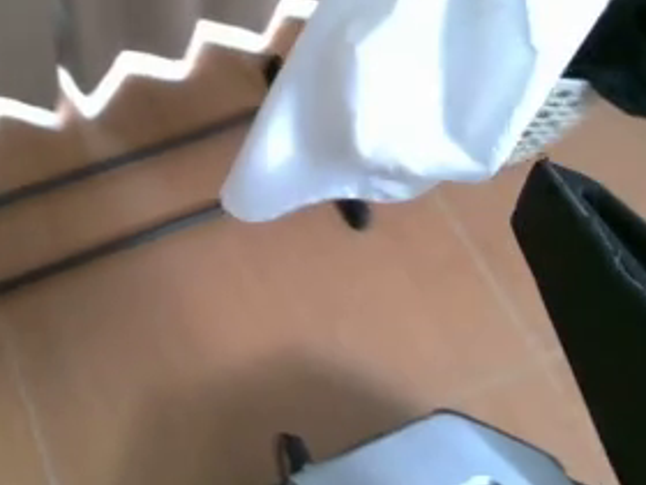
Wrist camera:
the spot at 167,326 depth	126.1 cm
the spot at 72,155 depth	136.4 cm
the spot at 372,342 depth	132.6 cm
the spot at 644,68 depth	122.6 cm
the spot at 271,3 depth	146.0 cm
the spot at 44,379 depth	117.6 cm
